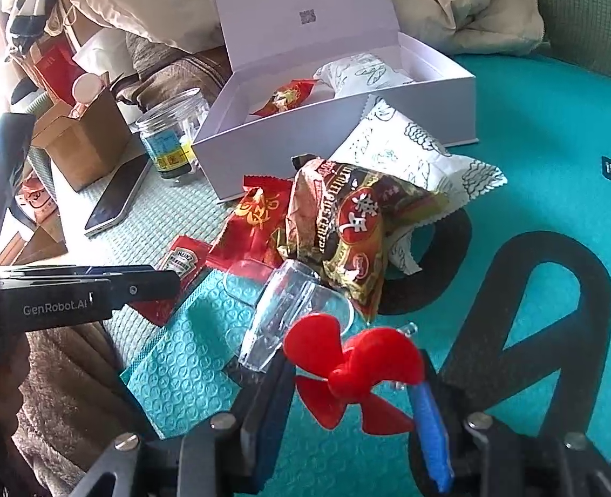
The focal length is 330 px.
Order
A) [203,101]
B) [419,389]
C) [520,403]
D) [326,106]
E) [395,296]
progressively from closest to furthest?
[419,389], [520,403], [395,296], [326,106], [203,101]

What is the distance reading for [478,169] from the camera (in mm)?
162

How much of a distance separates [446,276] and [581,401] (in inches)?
4.01

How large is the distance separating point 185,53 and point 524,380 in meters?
0.581

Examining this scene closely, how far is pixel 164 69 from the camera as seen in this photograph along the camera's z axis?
44.9 centimetres

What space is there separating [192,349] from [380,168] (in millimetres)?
152

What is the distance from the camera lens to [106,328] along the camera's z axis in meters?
0.235

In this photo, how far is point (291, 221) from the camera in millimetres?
172

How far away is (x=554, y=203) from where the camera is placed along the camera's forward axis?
7.12 inches

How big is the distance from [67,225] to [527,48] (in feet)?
2.333

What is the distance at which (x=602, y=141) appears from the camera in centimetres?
20.9

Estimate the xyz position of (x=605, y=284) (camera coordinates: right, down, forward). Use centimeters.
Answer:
(17.2, 1.8, 13.3)

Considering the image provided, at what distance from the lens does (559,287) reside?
0.144 m

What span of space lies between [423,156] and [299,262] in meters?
0.089

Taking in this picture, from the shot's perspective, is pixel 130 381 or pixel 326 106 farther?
pixel 326 106

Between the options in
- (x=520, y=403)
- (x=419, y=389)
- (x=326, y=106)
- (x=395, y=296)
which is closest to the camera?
(x=419, y=389)

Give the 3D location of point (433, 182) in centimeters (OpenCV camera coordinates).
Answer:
(6.6, -3.6, 16.3)

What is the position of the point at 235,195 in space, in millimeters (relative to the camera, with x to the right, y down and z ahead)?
(-59, -44, 271)

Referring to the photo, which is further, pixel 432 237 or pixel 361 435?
pixel 432 237

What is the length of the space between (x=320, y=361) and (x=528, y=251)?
0.472ft

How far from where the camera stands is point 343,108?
222mm

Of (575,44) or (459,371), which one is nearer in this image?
(459,371)

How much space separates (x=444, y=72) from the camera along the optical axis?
0.256 meters
